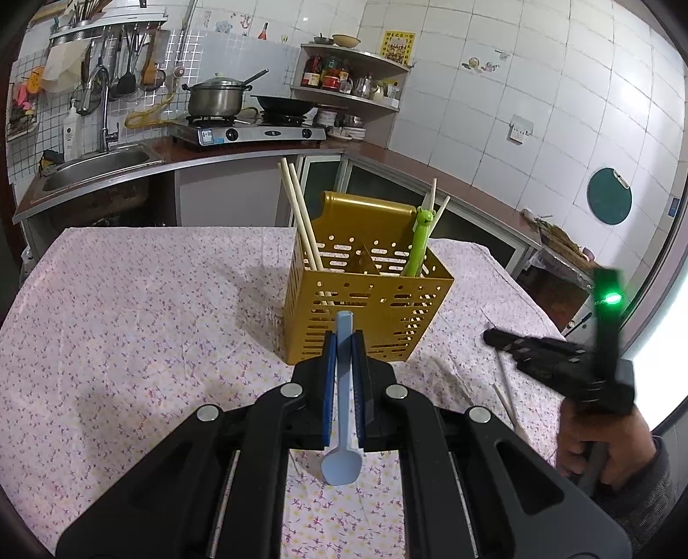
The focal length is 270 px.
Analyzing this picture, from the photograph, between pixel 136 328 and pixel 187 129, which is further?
pixel 187 129

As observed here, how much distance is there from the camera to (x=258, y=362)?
269mm

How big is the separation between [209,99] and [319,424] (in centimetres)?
119.6

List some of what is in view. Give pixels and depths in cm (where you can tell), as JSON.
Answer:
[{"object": "pot", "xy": [216, 101], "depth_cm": 82.7}, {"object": "yellow perforated utensil holder", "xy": [364, 310], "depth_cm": 25.2}, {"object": "sink", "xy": [95, 166]}, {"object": "green frog-topped utensil", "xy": [419, 240], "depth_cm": 29.2}, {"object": "floral pink-and-white cloth", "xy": [125, 310], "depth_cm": 25.5}, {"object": "grey utensil", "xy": [508, 397], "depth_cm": 30.4}]

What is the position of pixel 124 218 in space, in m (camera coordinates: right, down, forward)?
(-0.825, -0.225, 0.741)

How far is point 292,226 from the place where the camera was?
138.9 centimetres

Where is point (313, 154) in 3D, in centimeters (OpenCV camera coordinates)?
(-15.0, -60.8, 120.4)

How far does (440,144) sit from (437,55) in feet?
2.205

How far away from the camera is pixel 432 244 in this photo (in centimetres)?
62.1

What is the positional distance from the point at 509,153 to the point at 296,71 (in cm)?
148.4

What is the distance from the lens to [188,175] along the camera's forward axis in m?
0.802

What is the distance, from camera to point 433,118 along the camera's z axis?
4.890ft

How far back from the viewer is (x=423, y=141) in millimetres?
1610

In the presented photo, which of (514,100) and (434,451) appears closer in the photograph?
(434,451)

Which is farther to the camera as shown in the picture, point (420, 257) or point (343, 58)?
point (343, 58)

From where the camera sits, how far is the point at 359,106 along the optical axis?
66.66 inches

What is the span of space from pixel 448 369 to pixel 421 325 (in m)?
0.095

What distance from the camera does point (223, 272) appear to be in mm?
363
